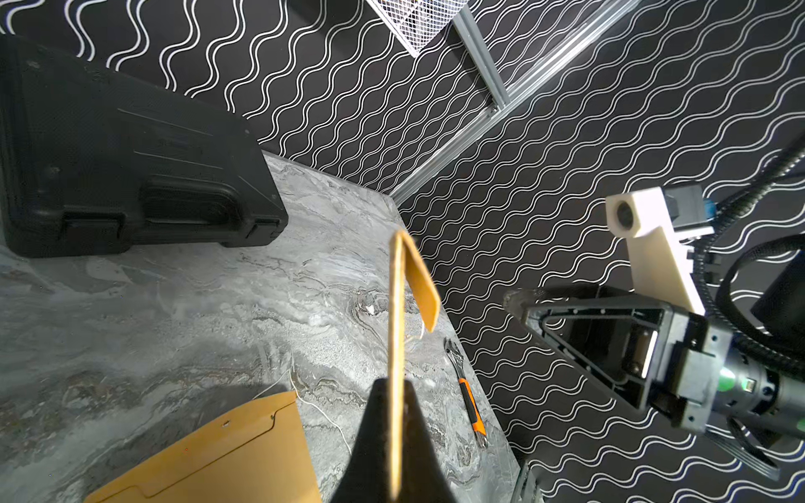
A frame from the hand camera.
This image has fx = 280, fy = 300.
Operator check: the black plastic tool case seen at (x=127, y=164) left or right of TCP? Left
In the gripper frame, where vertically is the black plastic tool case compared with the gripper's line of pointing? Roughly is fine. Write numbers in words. Up: three centimetres
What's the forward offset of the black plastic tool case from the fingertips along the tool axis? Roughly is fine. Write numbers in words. Nineteen centimetres
